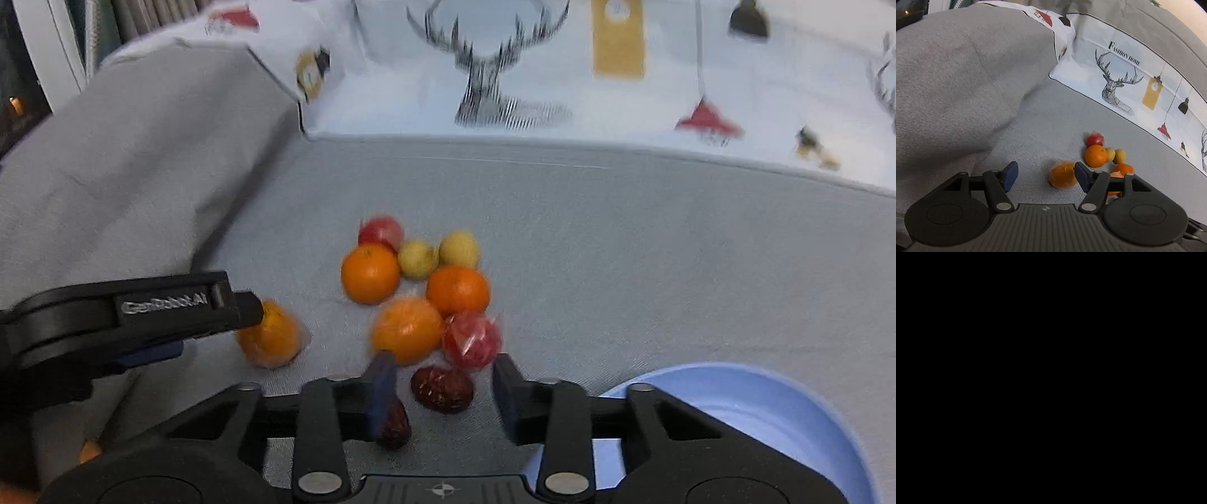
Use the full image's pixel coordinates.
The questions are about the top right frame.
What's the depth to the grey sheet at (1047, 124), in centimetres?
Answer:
About 27.6 cm.
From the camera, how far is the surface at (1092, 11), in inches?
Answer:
About 13.4 in.
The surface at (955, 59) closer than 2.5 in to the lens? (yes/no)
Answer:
No.
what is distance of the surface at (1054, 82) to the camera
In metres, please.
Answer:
About 0.373 m.
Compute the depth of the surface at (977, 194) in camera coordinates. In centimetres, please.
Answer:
About 15.8 cm.
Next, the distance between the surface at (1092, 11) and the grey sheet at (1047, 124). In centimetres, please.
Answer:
About 41.1 cm.
